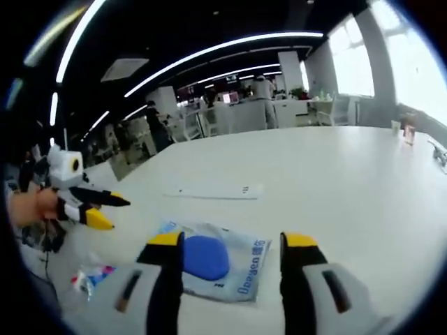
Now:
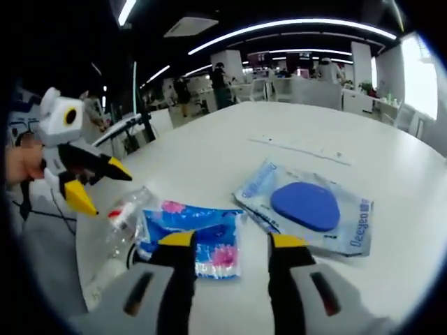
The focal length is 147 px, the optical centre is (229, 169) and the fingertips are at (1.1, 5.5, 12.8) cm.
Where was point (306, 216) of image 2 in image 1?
[198, 268]
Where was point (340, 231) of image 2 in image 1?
[228, 279]
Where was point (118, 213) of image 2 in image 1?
[76, 279]
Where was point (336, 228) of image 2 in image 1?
[224, 277]
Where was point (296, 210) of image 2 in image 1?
[189, 264]
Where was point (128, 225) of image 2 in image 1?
[85, 287]
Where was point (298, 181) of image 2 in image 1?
[193, 234]
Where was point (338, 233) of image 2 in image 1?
[226, 281]
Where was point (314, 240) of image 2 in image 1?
[206, 289]
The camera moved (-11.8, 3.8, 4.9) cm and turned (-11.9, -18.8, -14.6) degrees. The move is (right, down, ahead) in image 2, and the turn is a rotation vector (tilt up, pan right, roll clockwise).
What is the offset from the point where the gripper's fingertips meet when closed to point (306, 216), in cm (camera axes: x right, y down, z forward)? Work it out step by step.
Match in image 1: (198, 268)
Lens distortion: too large to triangulate
Estimated depth: about 17.1 cm
Right of the camera: about 10.4 cm
Down from the camera: about 6.3 cm
From the fingertips = (right, down, depth) - fingertips = (10.4, 6.3, 17.1) - (1.1, 5.5, 12.8) = (9.3, 0.8, 4.3) cm
Between the fingers? no
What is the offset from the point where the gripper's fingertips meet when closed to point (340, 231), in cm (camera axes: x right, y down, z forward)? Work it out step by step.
Match in image 1: (228, 279)
Lens distortion: too large to triangulate
Estimated depth: about 13.5 cm
Right of the camera: about 14.1 cm
Down from the camera: about 7.9 cm
From the fingertips = (right, down, depth) - fingertips = (14.1, 7.9, 13.5) - (1.1, 5.5, 12.8) = (13.0, 2.4, 0.7) cm
Between the fingers? no
